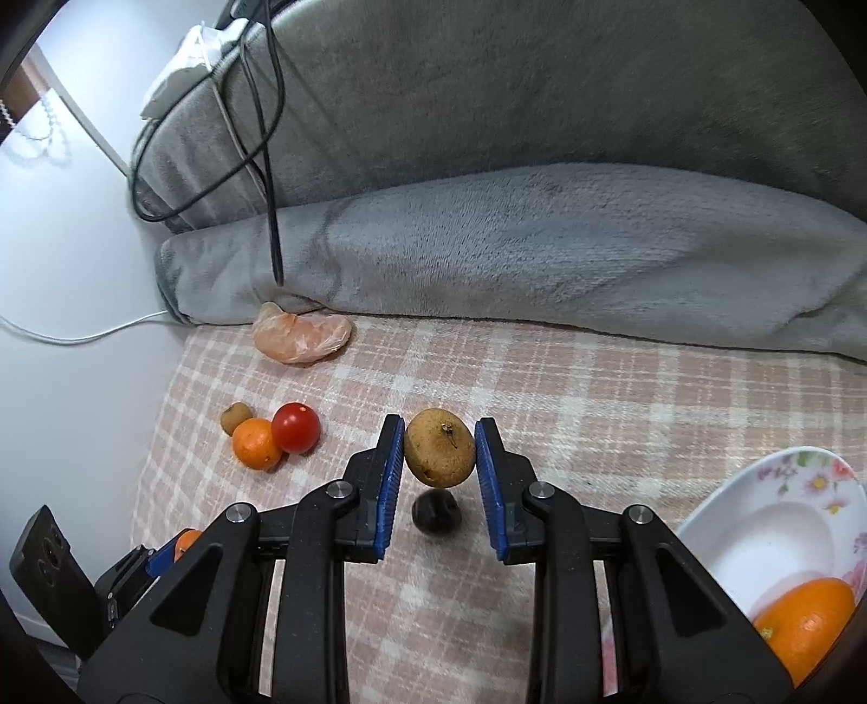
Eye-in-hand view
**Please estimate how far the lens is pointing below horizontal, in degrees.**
57

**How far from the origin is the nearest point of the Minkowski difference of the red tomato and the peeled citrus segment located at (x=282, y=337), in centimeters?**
3.7

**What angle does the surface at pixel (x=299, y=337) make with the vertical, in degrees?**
78

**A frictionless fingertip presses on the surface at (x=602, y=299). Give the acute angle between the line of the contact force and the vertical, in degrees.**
64

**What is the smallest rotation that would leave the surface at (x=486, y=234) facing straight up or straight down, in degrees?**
35

